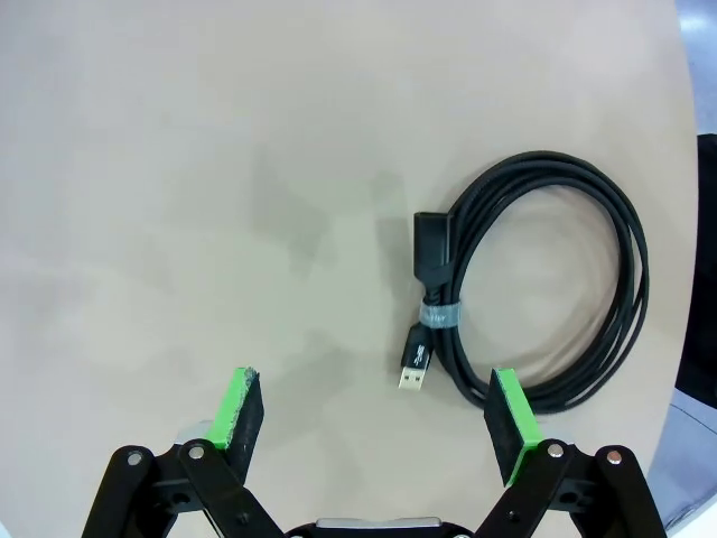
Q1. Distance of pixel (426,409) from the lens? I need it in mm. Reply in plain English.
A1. Pixel (426,409) sits 223mm from the camera.

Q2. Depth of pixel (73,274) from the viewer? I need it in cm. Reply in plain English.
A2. Pixel (73,274) appears at a camera distance of 17.3cm.

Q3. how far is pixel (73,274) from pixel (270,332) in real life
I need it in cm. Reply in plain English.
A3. The vector from pixel (270,332) to pixel (73,274) has a length of 11.1cm.

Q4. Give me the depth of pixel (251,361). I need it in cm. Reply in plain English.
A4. The estimated depth of pixel (251,361) from the camera is 19.9cm.

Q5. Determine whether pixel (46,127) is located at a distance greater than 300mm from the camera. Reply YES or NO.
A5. NO.

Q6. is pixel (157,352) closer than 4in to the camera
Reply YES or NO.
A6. NO.

